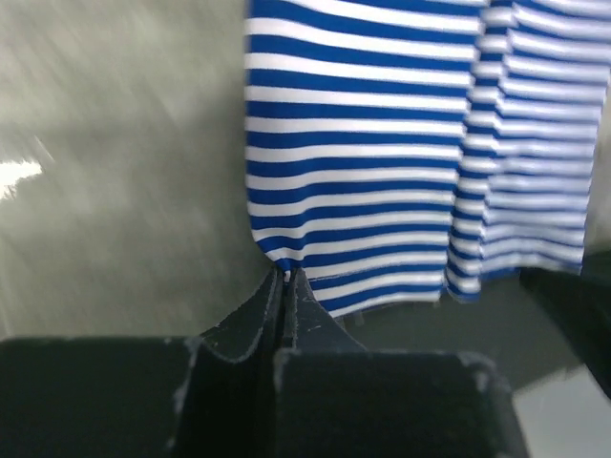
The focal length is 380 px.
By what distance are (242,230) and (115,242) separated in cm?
4.5

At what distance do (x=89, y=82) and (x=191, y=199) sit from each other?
4.7cm

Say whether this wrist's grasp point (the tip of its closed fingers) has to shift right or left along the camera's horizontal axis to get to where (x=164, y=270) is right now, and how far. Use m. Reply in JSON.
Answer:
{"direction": "left", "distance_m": 0.045}

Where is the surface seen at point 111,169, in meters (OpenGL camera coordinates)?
(-0.061, 0.020, -0.118)

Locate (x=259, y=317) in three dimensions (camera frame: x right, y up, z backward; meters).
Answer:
(-0.011, -0.021, -0.093)

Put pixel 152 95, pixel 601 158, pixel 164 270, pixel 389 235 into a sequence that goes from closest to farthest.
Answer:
pixel 152 95, pixel 164 270, pixel 389 235, pixel 601 158

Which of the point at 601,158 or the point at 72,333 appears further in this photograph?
the point at 601,158

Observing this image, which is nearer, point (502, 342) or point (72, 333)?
point (72, 333)

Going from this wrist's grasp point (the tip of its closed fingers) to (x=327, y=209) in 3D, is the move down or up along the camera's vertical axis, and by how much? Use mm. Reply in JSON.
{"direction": "up", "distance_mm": 27}

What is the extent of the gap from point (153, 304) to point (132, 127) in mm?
65

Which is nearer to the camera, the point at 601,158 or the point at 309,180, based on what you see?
the point at 309,180

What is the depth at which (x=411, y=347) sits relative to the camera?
21.9 cm

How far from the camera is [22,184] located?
0.356ft

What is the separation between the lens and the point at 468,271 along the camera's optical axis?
7.32 inches

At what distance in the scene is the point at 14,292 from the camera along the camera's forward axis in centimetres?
11.8

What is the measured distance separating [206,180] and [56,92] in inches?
1.97

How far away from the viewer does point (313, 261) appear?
0.160m

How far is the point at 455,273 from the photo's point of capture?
18.9cm

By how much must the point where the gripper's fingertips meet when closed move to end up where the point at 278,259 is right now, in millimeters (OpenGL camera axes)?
(-5, 7, -2)

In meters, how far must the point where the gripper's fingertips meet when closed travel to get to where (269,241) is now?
0.016

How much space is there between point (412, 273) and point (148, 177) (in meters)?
0.127

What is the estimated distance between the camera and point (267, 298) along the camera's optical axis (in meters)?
0.107

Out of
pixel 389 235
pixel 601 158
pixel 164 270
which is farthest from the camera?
pixel 601 158

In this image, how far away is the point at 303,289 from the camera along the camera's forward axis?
11.7 centimetres

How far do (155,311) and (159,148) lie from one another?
61mm

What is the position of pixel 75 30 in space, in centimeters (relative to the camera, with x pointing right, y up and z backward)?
(-6.3, 5.5, -10.2)

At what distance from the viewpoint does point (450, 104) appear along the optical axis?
0.159 meters
